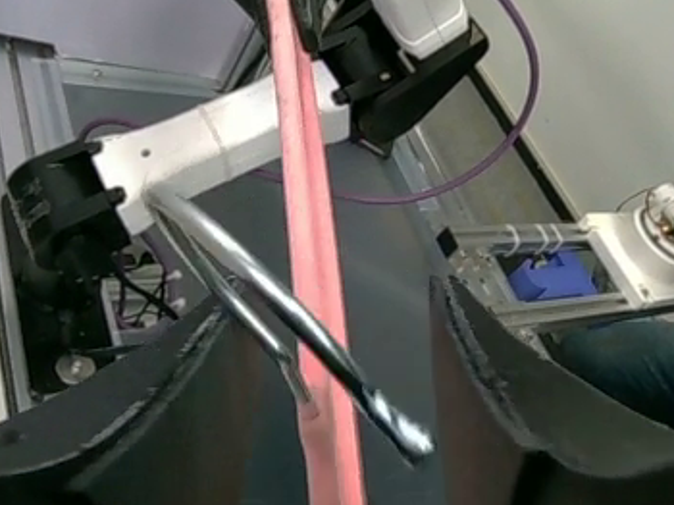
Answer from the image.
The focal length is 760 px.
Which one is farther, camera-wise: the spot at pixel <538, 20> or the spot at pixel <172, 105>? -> spot at pixel <538, 20>
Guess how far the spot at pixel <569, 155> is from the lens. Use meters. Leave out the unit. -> 2.55
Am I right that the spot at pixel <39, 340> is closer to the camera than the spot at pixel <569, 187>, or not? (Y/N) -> Y
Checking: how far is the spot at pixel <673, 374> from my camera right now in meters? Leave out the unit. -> 1.19
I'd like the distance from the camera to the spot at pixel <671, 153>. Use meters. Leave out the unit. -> 2.24
